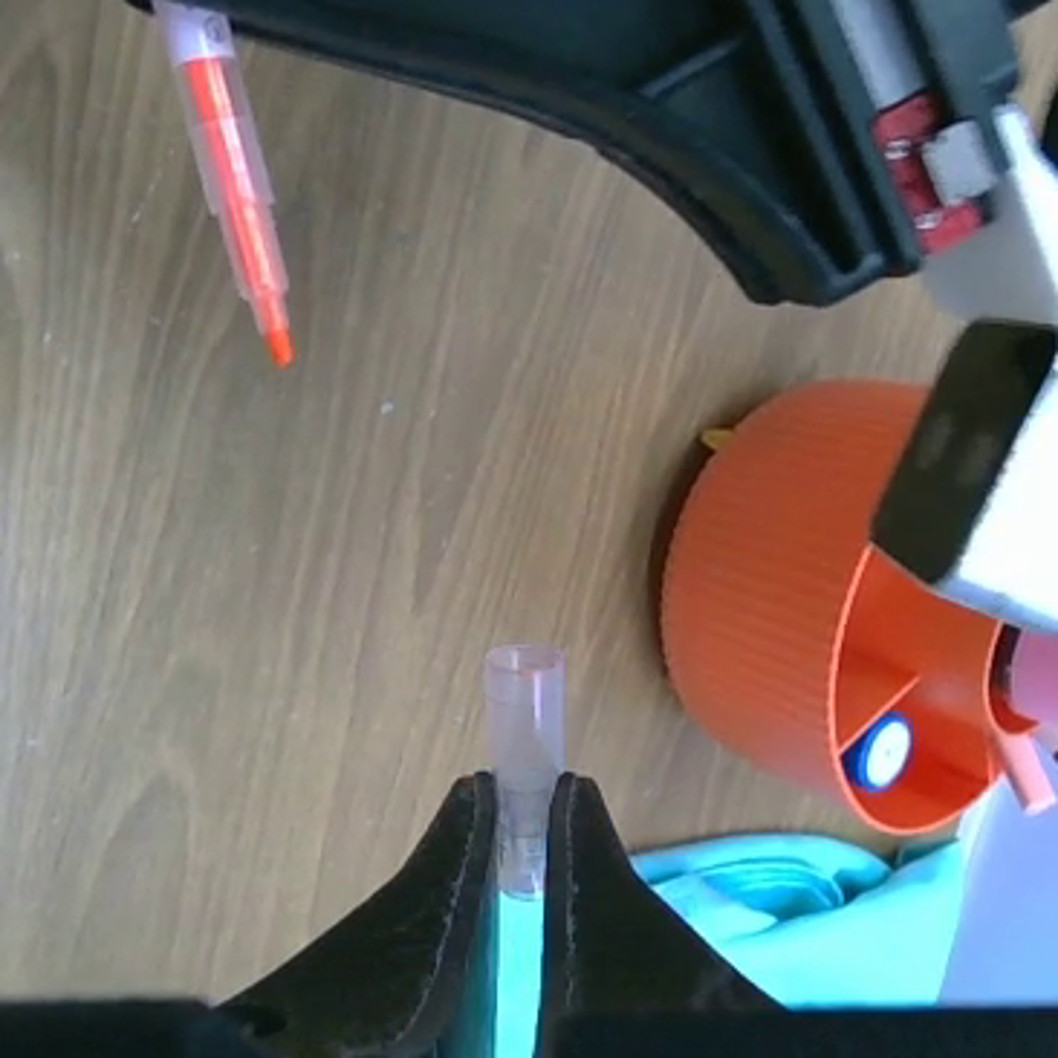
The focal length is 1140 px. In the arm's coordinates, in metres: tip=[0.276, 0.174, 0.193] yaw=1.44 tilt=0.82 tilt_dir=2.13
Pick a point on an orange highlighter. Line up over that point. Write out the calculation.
Orange highlighter: at (198, 39)
Spot straight below the gripper: (78, 525)
Offset right in the image ~ -0.001 m
Offset up in the image ~ 0.097 m
Image right, in the arm's axes = (cos(yaw), sin(yaw)) = (cos(1.44), sin(1.44)) = (0.130, 0.991)
Image up, in the arm's axes = (-sin(yaw), cos(yaw)) = (-0.991, 0.130)
Move = offset right * image right + offset up * image up = -0.001 * (0.130, 0.991) + 0.097 * (-0.991, 0.130) = (-0.096, 0.012) m
New position = tip + move = (0.276, 0.174) + (-0.096, 0.012) = (0.180, 0.186) m
Distance to move = sqrt((-0.096)**2 + 0.012**2) = 0.097 m
Lined up before moving (within 0.02 m)? 0.097 >= 0.02, so no
